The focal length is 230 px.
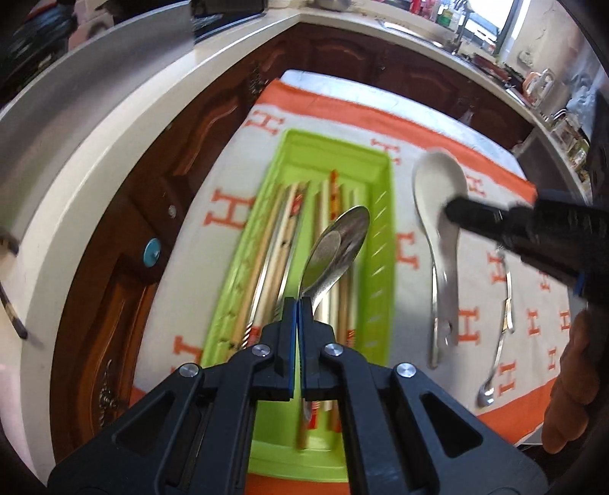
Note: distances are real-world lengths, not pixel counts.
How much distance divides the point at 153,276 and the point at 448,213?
334mm

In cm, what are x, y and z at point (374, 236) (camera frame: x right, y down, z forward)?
(7.1, -0.3, 21.2)

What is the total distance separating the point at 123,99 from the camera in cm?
16.8

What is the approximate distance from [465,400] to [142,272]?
0.405 metres

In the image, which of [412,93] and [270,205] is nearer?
[270,205]

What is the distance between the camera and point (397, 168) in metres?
0.285

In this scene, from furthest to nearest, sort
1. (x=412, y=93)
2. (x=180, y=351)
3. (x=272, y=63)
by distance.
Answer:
(x=412, y=93)
(x=272, y=63)
(x=180, y=351)

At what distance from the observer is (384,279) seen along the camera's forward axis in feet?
0.561

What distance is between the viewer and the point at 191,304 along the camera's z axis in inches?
6.88

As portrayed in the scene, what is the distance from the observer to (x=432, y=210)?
0.428ft

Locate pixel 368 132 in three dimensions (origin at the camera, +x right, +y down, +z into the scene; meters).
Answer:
(0.105, -0.161, 0.315)

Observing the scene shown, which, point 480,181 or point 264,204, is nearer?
point 264,204

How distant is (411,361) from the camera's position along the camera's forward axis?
173mm

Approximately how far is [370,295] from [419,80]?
0.886 metres

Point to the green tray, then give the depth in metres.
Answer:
(297, 144), 0.240 metres

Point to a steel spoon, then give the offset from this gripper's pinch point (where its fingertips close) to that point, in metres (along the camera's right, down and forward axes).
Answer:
[338,243], offset (0.027, -0.032, 0.025)

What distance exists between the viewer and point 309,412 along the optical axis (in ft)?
0.466

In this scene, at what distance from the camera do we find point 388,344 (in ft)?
0.456

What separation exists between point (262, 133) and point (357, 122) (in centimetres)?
15.2
